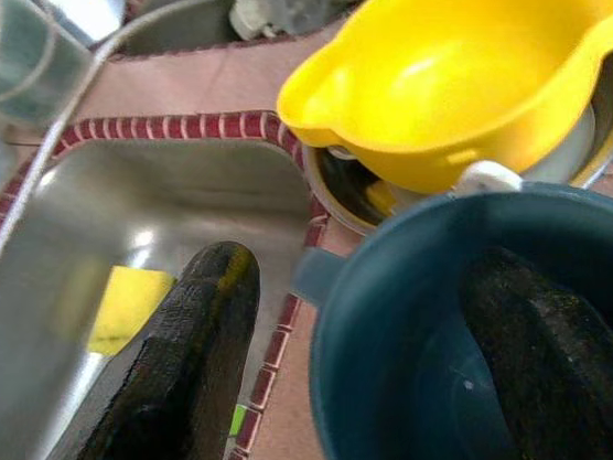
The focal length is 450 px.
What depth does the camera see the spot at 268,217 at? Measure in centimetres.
The spot at 268,217 sits about 42.8 centimeters away.
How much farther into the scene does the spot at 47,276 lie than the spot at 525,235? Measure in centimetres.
33.4 centimeters behind.
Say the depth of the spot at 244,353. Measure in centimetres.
Close to 9.8 centimeters.
